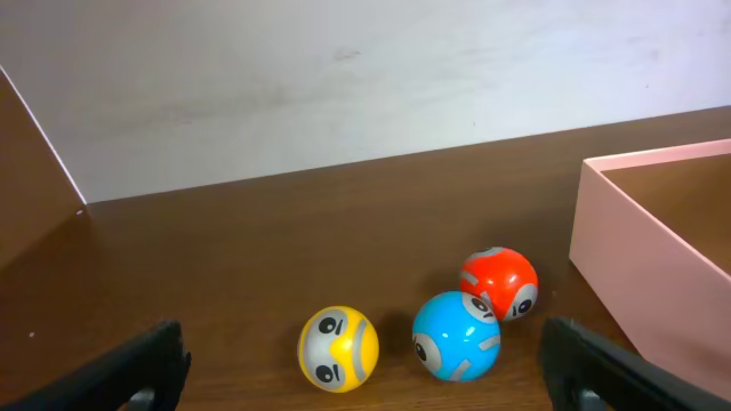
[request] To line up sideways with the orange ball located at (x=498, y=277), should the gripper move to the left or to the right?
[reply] Right
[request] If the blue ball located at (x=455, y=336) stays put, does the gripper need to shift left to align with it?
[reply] No
